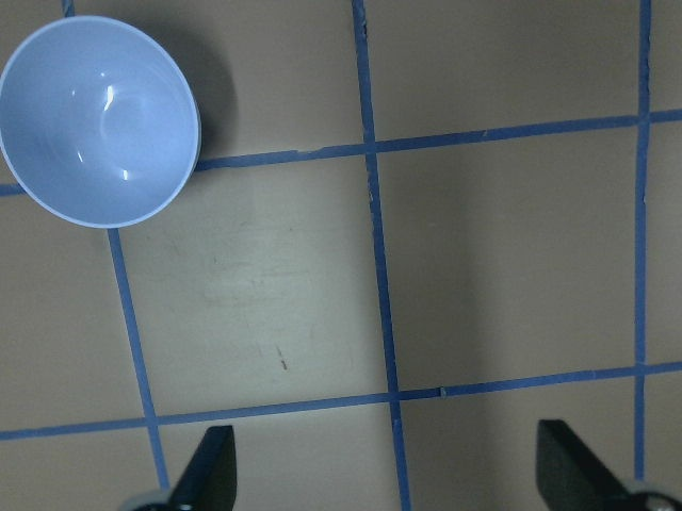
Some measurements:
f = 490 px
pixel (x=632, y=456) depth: 0.498 meters
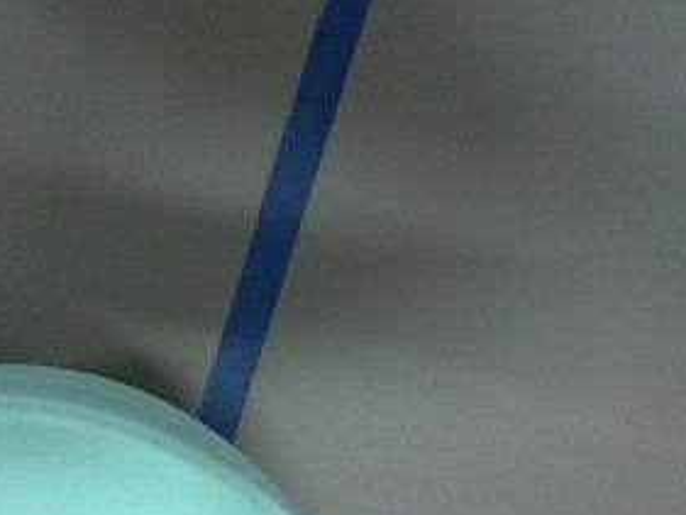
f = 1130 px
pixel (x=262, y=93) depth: 0.240 meters
